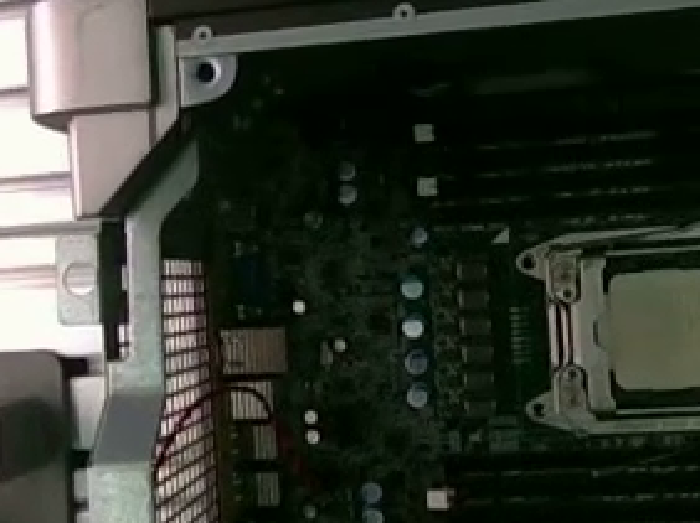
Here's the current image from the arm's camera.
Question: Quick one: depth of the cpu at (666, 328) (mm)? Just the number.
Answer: 355

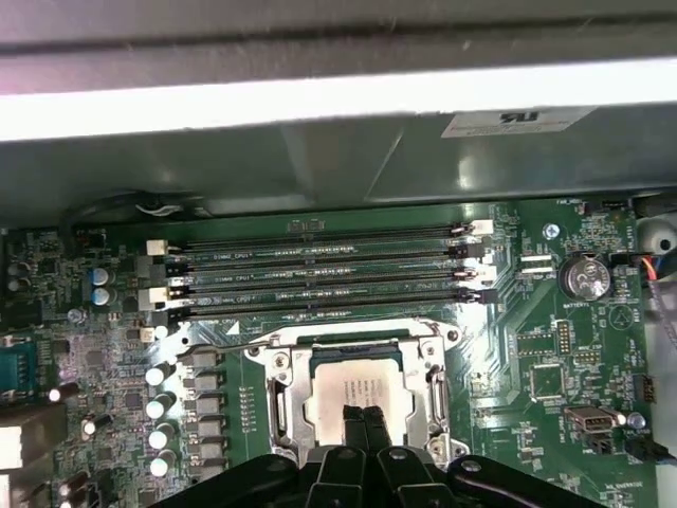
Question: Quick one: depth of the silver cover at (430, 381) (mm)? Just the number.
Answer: 193

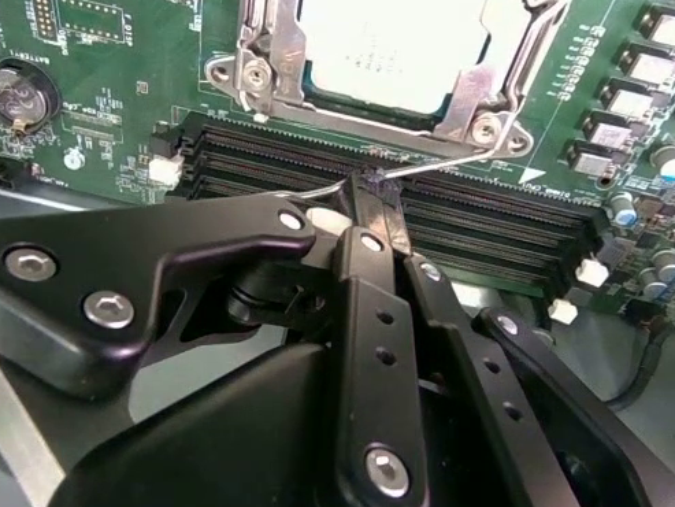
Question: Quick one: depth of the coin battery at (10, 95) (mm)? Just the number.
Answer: 172

